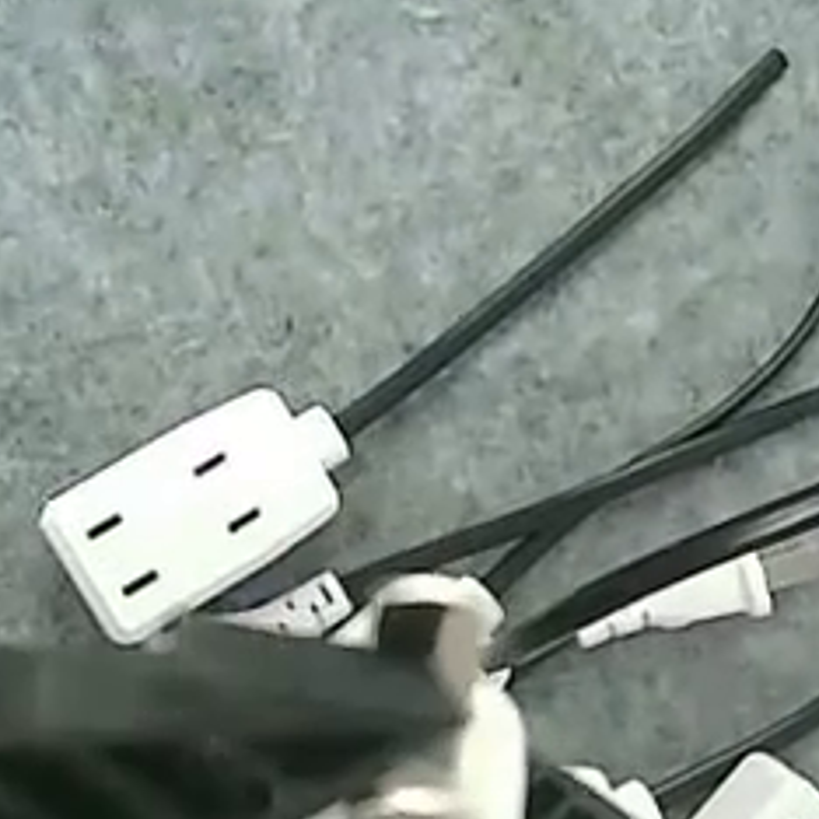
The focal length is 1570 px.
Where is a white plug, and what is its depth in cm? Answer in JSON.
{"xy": [201, 505], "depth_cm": 28.5}
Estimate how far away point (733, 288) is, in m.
0.335
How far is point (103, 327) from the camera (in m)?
0.304
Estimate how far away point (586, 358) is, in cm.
32.6
